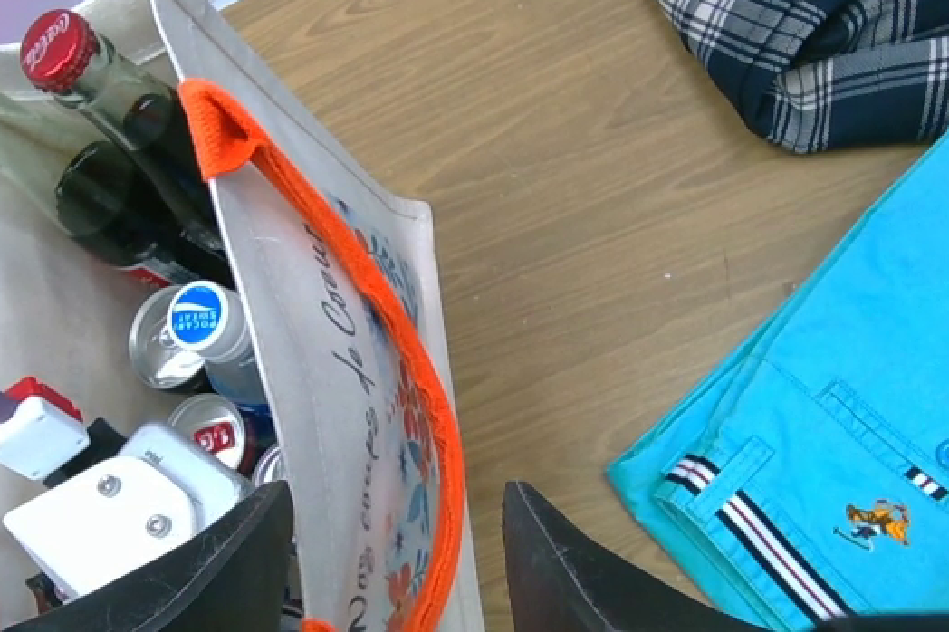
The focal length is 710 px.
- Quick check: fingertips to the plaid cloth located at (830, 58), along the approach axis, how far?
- about 32.3 cm
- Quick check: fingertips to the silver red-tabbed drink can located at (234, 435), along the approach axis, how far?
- about 14.1 cm
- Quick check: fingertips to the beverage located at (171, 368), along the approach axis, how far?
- about 17.1 cm
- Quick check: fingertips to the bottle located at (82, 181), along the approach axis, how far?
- about 21.1 cm
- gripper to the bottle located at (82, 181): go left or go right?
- left
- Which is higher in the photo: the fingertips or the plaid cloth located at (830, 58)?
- the plaid cloth located at (830, 58)
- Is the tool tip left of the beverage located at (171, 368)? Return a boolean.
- false
